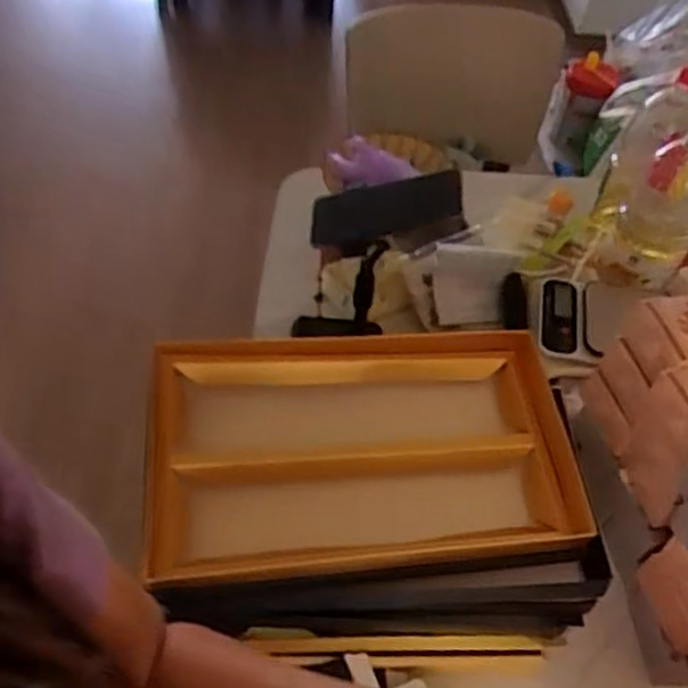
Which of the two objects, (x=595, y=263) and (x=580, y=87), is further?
(x=580, y=87)

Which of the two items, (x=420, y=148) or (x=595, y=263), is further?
(x=420, y=148)

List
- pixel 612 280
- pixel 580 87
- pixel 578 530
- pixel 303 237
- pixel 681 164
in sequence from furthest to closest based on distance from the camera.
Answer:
pixel 580 87, pixel 303 237, pixel 612 280, pixel 681 164, pixel 578 530

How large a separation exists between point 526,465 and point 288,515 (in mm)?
234

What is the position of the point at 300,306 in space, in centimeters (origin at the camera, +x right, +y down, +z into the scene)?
(-7.2, -6.0, 118.1)

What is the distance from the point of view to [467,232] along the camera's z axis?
1.05m

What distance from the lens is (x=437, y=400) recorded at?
759 millimetres

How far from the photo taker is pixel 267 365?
0.73 m

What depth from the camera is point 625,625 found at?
779 mm

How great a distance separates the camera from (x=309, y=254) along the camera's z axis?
1.16 meters

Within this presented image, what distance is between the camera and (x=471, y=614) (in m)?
0.70

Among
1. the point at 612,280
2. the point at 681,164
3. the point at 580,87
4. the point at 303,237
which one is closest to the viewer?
the point at 681,164

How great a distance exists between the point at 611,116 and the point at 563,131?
0.28m

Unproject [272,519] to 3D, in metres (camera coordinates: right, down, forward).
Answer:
(-0.066, 0.162, 0.667)

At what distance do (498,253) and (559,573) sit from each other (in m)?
0.53

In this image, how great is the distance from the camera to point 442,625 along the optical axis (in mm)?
709

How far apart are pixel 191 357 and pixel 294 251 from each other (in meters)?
0.48

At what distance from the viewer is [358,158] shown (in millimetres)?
1224

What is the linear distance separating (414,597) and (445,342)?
0.26 m

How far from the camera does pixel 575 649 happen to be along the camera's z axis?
71.7cm

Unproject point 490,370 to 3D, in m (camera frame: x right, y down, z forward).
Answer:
(0.157, 0.029, 0.776)

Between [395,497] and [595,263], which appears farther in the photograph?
[595,263]

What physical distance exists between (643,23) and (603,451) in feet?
4.55
